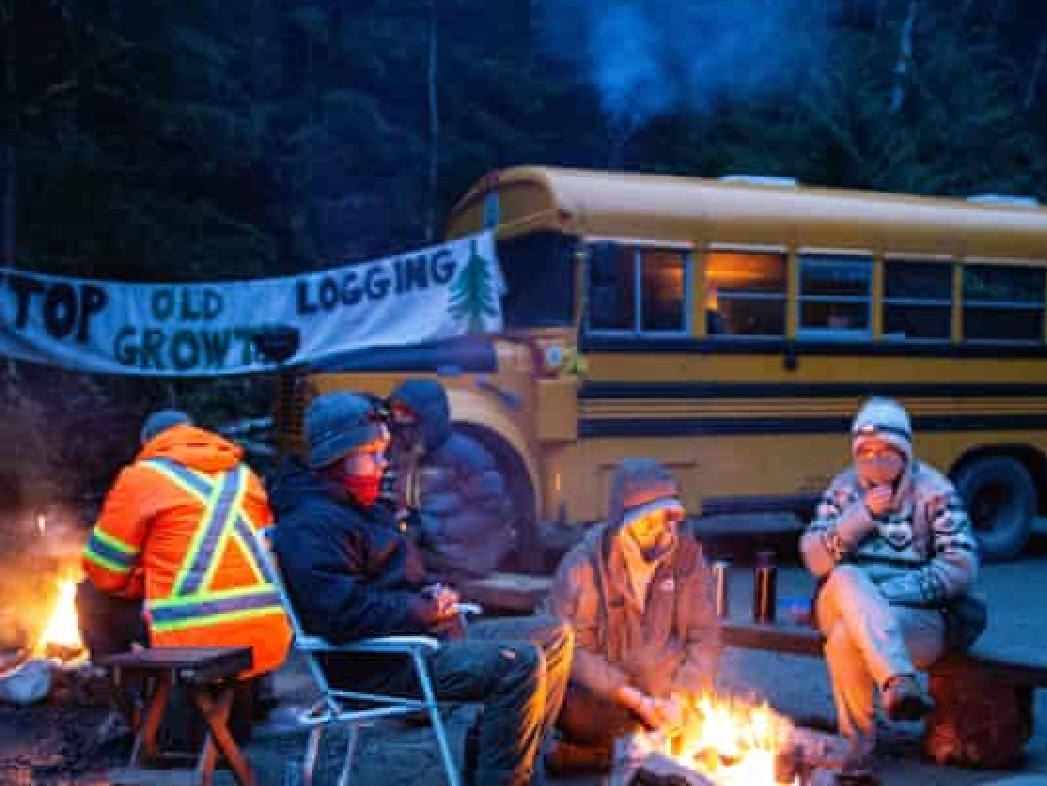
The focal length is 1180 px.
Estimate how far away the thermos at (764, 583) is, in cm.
595.7
